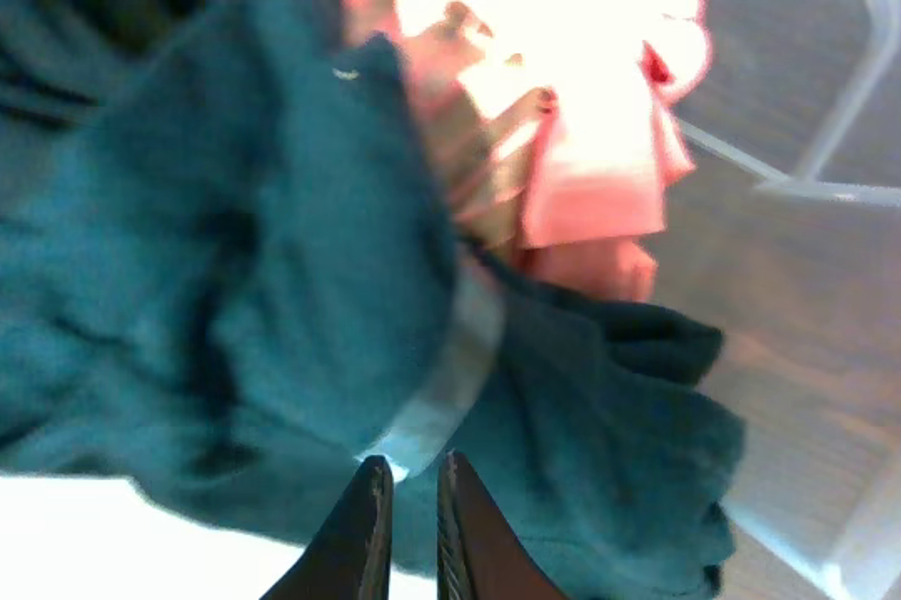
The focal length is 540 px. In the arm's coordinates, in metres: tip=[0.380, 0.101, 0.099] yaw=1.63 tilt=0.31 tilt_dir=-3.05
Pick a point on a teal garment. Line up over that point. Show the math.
Teal garment: pixel (172, 332)
Going straight down, the gripper lands at: (415, 436)
Gap right in the image ~ -0.054 m
Gap up in the image ~ 0.024 m
Image right, in the arm's axes = (cos(yaw), sin(yaw)) = (cos(1.63), sin(1.63)) = (-0.059, 0.998)
Image up, in the arm's axes = (-sin(yaw), cos(yaw)) = (-0.998, -0.059)
Move = gap right * image right + gap up * image up = -0.054 * (-0.059, 0.998) + 0.024 * (-0.998, -0.059) = (-0.021, -0.055) m
Target = tip + move = (0.380, 0.101) + (-0.021, -0.055) = (0.359, 0.046) m
Length of the move = sqrt((-0.021)**2 + (-0.055)**2) = 0.059 m
Lined up before the move (within 0.02 m)? 0.059 >= 0.02, so no
